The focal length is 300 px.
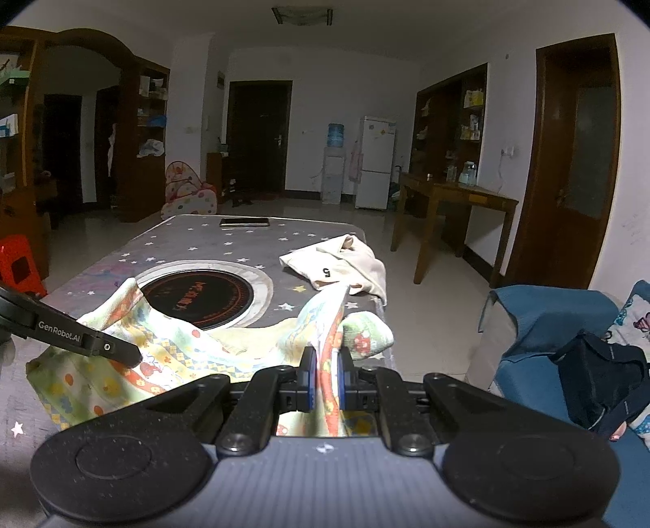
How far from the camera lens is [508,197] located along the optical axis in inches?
82.13

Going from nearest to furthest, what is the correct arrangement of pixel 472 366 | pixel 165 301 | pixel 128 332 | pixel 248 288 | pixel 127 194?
pixel 128 332, pixel 165 301, pixel 248 288, pixel 472 366, pixel 127 194

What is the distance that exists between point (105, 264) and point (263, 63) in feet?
15.955

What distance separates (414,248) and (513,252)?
114.9 cm

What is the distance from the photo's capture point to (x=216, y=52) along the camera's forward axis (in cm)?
335.9

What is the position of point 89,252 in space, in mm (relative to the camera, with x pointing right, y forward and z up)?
(-2355, 2344, 281)

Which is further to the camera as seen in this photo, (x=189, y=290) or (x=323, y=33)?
(x=323, y=33)

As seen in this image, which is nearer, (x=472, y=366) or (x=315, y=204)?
(x=472, y=366)

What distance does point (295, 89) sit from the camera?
13.701ft

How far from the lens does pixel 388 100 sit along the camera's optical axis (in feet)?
13.844

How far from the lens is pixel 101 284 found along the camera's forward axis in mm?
516

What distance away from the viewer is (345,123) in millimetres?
4398

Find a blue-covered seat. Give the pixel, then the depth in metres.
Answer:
(560,325), 0.838 metres

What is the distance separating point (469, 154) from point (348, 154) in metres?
2.217

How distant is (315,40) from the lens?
147.68 inches

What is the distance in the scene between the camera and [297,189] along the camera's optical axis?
488.3 centimetres

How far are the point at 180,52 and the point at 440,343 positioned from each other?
474.7cm

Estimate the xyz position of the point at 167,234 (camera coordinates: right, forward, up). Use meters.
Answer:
(-0.477, 0.821, 0.139)
